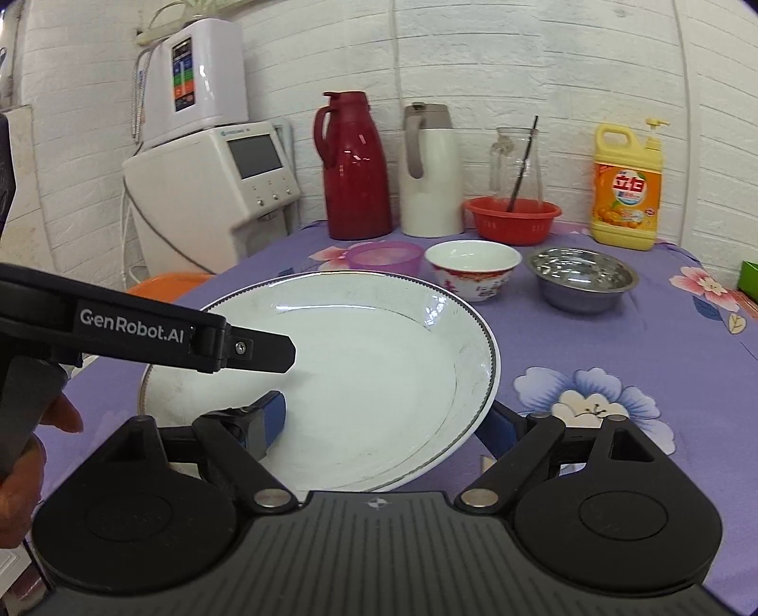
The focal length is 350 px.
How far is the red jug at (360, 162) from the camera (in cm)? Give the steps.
True size ~ 12.5 cm
Opposite edges: (322, 169), (385, 159)
Size in the image = sqrt((385 - 322)**2 + (169 - 159)**2) = 64 px
Depth = focal length * true size / size in the image = 350 * 12.5 / 64 = 68.4 cm
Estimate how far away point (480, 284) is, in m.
0.370
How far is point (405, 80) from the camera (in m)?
0.663
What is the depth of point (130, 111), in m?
0.755
